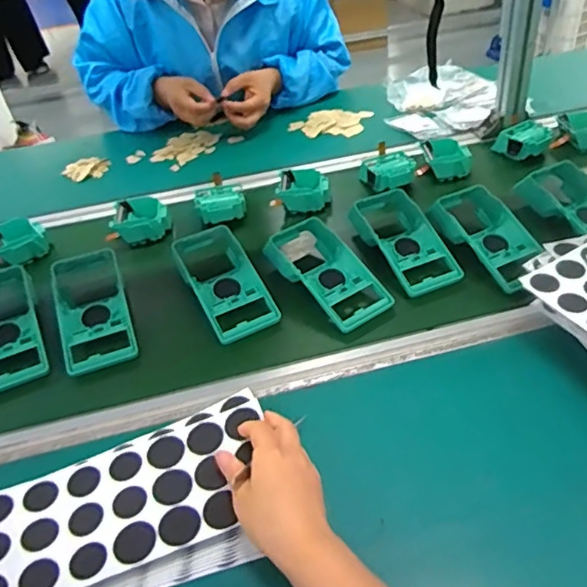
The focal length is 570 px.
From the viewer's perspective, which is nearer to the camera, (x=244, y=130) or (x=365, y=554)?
(x=365, y=554)

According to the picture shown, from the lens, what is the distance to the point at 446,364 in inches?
24.15

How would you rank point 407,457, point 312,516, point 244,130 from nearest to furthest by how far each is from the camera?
point 312,516, point 407,457, point 244,130

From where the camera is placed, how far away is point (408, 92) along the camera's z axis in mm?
1148

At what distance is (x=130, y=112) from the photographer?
1.130 meters

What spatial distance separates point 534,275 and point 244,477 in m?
0.380

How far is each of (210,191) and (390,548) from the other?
594 millimetres

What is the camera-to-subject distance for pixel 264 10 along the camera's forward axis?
108.1cm

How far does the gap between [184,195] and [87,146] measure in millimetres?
315

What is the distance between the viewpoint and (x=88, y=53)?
3.859ft

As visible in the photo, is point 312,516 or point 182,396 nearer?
point 312,516

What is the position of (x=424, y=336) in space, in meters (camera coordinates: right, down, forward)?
(0.154, 0.049, 0.662)

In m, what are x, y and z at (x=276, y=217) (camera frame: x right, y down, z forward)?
(-0.026, -0.120, 0.893)

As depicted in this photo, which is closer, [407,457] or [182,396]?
[407,457]

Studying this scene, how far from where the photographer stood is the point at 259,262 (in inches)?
31.97

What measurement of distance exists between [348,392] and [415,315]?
0.148m

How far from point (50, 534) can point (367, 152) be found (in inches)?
30.14

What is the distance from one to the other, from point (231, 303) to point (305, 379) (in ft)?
0.500

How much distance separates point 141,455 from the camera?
54.7 centimetres

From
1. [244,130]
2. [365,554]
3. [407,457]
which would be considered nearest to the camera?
[365,554]

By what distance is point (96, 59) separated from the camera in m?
1.177

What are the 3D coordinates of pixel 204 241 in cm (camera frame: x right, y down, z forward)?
(-12.4, -7.4, 81.1)

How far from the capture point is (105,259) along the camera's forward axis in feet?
2.634
